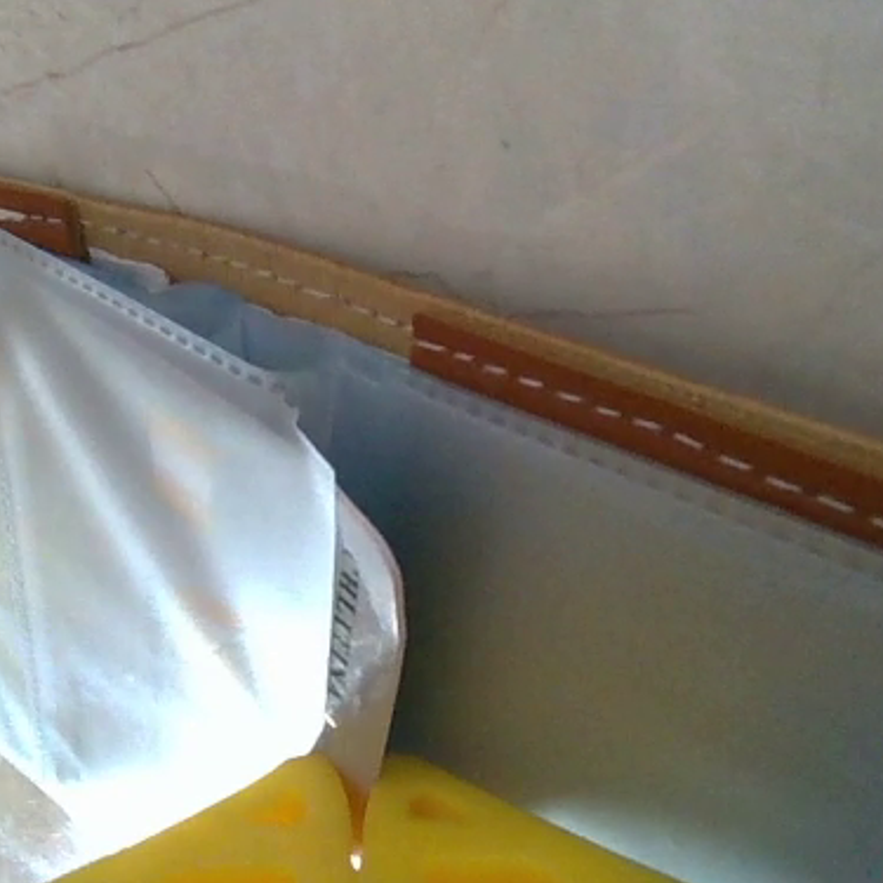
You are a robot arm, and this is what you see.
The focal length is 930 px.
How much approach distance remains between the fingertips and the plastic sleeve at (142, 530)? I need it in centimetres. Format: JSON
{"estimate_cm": 2.3}
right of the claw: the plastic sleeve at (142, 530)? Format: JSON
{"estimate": false}
